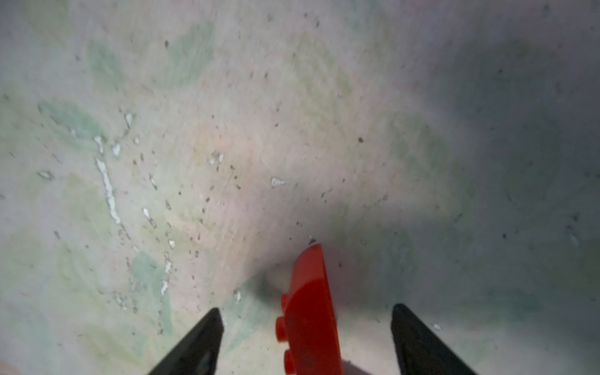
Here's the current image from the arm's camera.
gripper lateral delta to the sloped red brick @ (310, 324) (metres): 0.003 right
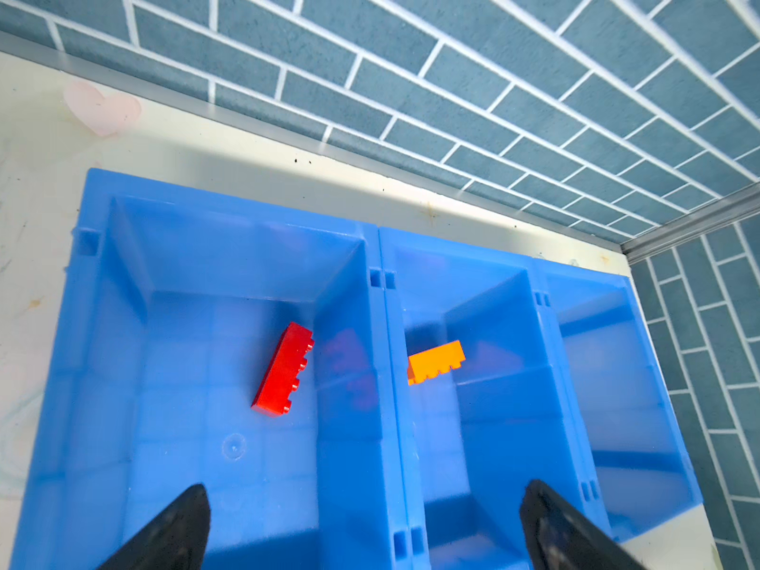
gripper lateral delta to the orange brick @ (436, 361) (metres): 0.065 right
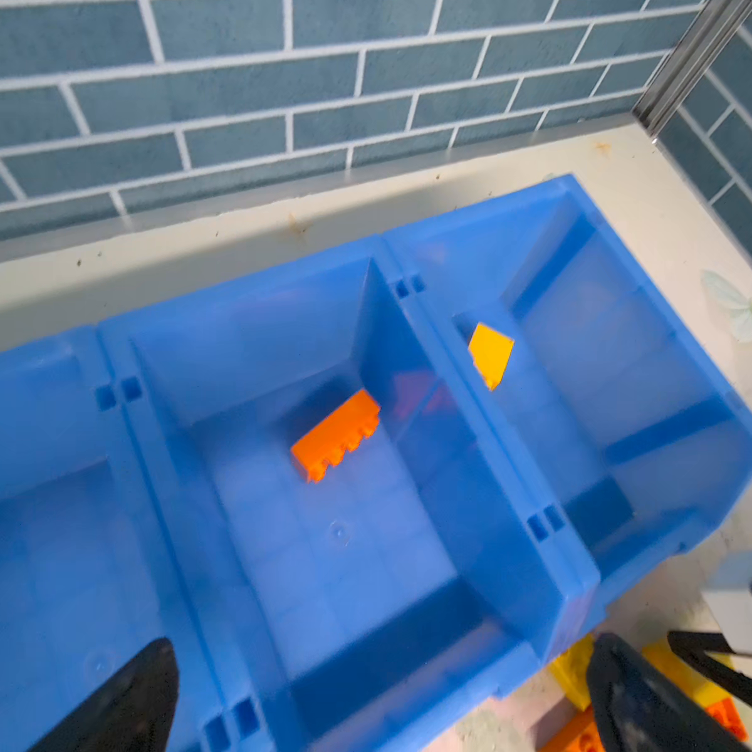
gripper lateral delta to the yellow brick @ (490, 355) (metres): 0.084 right
